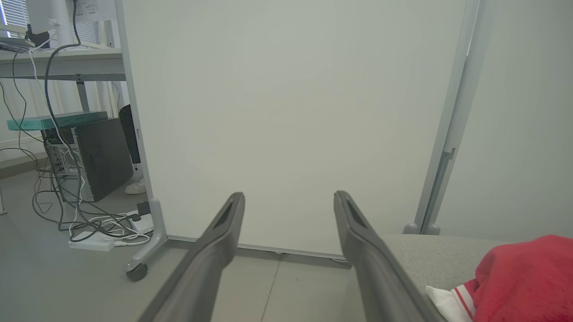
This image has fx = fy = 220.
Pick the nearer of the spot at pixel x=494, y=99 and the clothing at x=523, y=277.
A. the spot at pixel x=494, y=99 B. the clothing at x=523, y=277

B. the clothing at x=523, y=277

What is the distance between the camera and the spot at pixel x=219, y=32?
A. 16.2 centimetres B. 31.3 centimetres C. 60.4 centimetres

C. 60.4 centimetres

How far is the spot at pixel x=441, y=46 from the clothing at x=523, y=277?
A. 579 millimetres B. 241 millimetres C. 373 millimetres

A. 579 millimetres

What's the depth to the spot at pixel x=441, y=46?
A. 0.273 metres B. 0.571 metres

B. 0.571 metres

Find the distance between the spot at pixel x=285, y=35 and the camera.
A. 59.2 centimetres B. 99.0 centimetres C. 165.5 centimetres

A. 59.2 centimetres

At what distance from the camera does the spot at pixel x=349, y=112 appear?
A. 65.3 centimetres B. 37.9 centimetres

A. 65.3 centimetres

